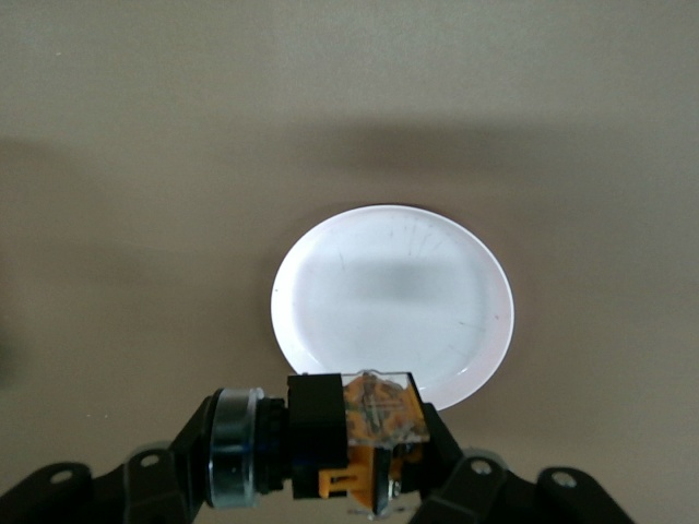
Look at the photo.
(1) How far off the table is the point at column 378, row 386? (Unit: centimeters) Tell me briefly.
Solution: The point at column 378, row 386 is 18.8 centimeters above the table.
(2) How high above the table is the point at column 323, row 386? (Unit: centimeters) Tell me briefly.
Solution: The point at column 323, row 386 is 19.4 centimeters above the table.
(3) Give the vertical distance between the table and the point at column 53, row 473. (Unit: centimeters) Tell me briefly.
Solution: Relative to the table, the height of the point at column 53, row 473 is 24.2 centimeters.
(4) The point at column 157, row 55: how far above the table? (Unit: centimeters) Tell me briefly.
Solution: The point at column 157, row 55 is 0.0 centimeters above the table.
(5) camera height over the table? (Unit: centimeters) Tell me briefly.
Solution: The camera is 30.2 centimeters above the table.
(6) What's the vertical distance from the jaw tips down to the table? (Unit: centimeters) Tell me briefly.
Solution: To bring its tips level with the table, the hand must descend 17.7 centimeters.
